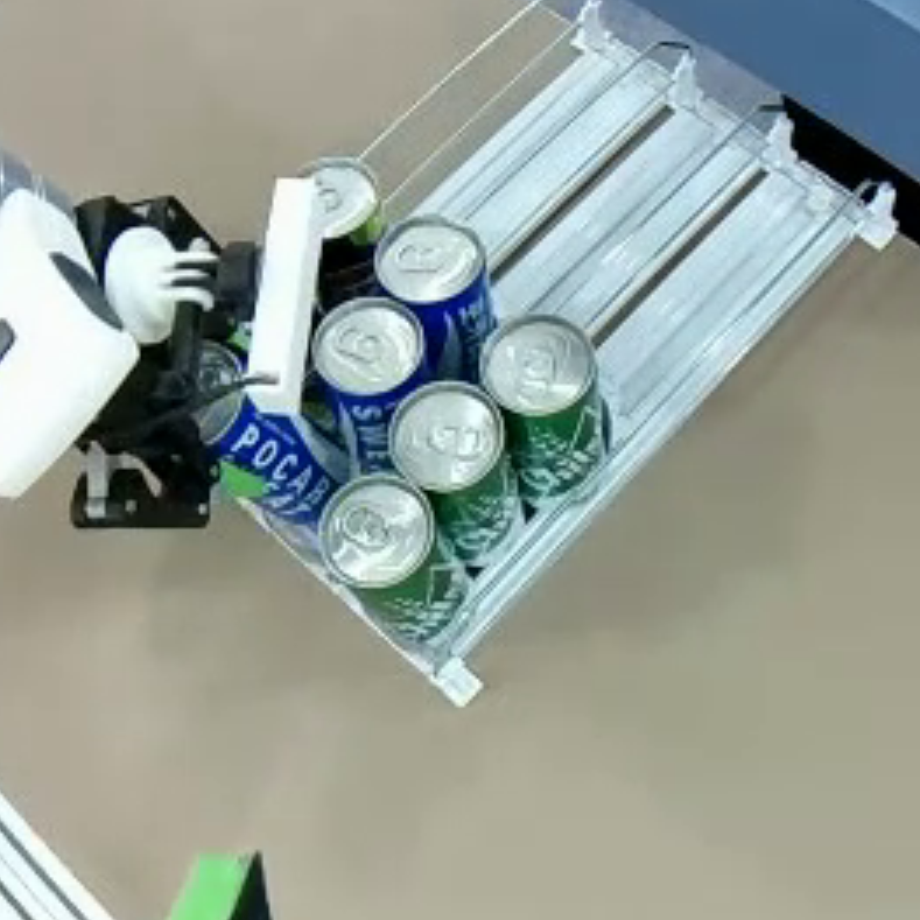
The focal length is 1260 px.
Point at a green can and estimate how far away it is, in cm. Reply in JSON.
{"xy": [446, 432], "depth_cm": 55.2}
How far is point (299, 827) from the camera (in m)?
0.643
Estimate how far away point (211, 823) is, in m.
0.647
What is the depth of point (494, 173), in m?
0.751
